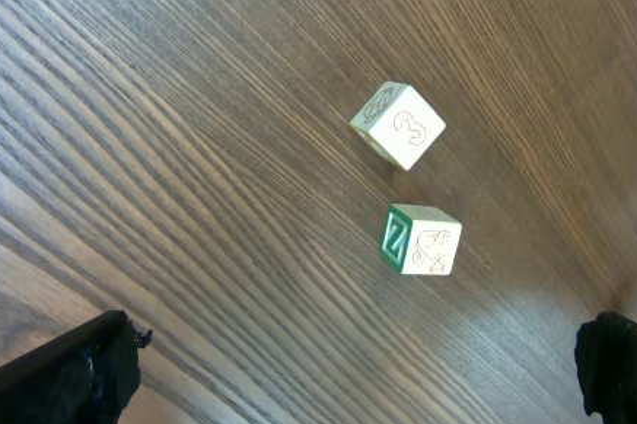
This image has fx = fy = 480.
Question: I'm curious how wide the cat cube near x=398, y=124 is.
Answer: 39 millimetres

